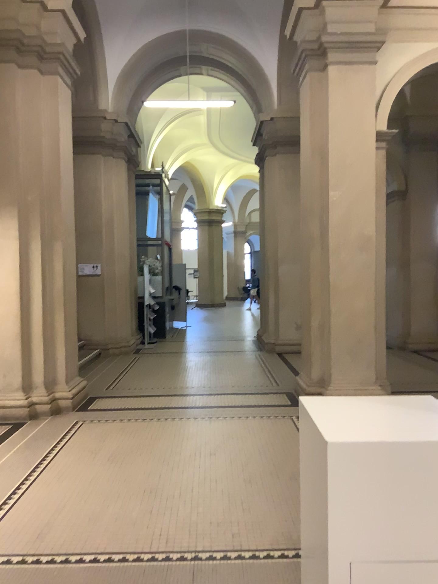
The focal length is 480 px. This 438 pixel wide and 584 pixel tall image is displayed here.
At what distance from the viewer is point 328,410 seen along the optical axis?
1.97m

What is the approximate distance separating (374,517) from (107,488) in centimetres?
248

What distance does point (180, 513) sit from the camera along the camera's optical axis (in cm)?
321

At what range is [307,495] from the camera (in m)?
2.03

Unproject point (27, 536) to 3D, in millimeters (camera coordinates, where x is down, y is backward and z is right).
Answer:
(1514, -2928, -1152)

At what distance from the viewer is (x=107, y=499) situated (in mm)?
3408

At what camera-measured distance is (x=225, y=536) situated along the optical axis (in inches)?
115

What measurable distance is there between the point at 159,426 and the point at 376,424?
349 cm

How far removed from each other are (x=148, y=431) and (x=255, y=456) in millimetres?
1253

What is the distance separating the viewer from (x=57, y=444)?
4.48 metres

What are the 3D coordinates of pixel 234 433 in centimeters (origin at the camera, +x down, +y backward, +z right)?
(143, -470, 16)

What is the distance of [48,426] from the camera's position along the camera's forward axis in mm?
4996

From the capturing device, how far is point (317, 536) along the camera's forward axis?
1.94 metres

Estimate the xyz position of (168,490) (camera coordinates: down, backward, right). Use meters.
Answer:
(1.50, -3.54, -0.36)

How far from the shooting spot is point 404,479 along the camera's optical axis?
1.63 metres
